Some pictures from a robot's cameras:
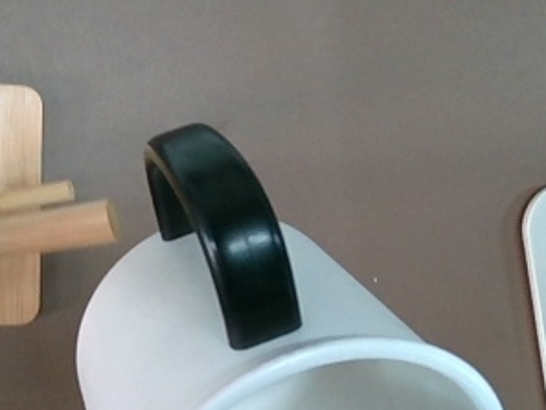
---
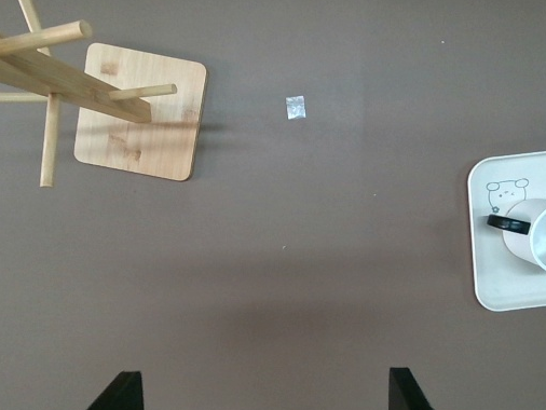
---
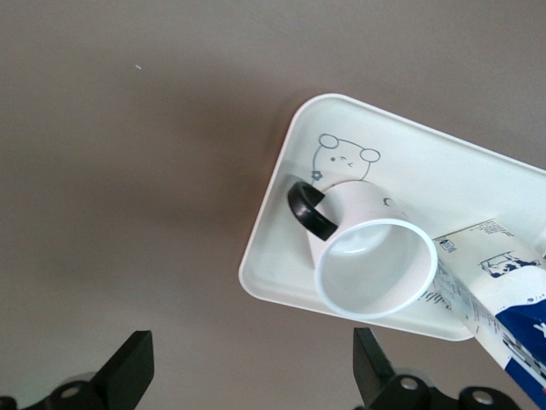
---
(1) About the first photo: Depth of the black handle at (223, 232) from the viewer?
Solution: 5.4 in
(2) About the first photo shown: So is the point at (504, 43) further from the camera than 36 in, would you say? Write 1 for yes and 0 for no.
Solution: 0
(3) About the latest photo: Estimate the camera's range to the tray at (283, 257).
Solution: 13.7 in
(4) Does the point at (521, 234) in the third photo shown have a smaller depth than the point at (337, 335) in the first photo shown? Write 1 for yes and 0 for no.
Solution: 0
